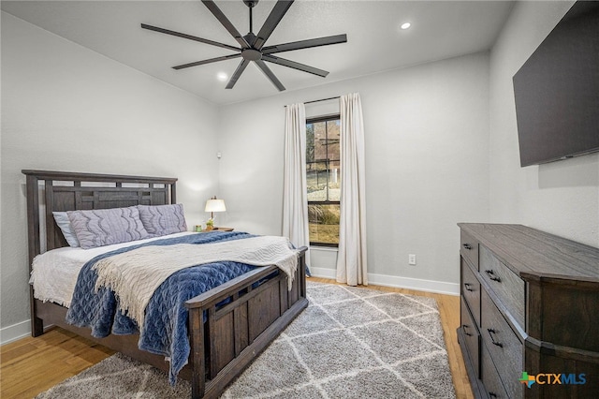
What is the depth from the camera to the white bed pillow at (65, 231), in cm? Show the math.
Edges: (58, 211), (72, 247)
Physical size across the view ~ 36.5 cm
Apparent size = sqrt((72 - 58)**2 + (247 - 211)**2) = 39 px
Focal length ~ 260 px
Depth = focal length * physical size / apparent size = 260 * 36.5 / 39 = 243.3 cm
